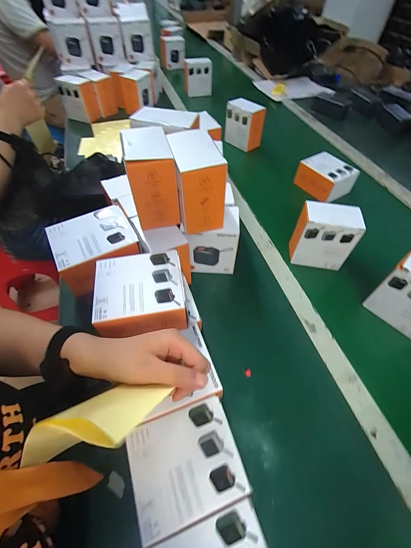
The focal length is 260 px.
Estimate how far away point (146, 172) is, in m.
0.359
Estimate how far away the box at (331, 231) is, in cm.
49.9
